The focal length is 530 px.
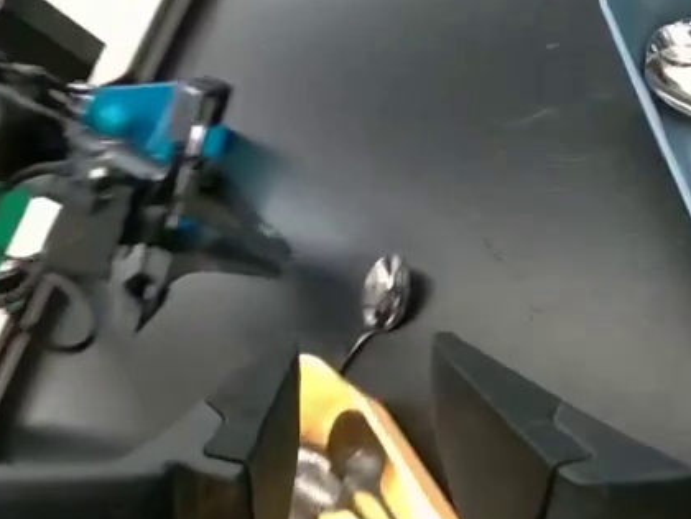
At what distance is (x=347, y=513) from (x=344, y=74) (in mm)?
347

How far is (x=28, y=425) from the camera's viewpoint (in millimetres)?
578

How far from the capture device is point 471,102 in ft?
1.269

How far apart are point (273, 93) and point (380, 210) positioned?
0.646 ft

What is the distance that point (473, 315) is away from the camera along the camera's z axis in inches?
13.10

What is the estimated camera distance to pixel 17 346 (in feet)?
2.184

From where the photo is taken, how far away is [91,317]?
582 millimetres

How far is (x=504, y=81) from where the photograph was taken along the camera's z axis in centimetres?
37.7

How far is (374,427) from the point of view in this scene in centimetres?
30.3

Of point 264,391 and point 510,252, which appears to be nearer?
point 264,391

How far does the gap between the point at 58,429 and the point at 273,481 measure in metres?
0.577

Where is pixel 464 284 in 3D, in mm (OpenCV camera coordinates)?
(75, 16, 343)

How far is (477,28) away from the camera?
406 millimetres

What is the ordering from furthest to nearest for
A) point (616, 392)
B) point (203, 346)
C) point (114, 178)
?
point (203, 346)
point (114, 178)
point (616, 392)

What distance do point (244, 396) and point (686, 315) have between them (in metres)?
0.270

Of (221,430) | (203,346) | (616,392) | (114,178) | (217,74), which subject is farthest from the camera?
(217,74)

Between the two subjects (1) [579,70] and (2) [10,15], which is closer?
(1) [579,70]

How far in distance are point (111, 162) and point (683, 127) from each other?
1.067 ft

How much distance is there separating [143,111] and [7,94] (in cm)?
35.5

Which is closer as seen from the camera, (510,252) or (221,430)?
(221,430)

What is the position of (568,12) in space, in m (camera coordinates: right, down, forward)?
(0.149, -0.165, 0.367)

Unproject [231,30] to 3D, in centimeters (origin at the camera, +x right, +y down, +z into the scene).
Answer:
(-12.9, -25.6, 60.0)

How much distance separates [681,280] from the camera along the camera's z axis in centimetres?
27.8
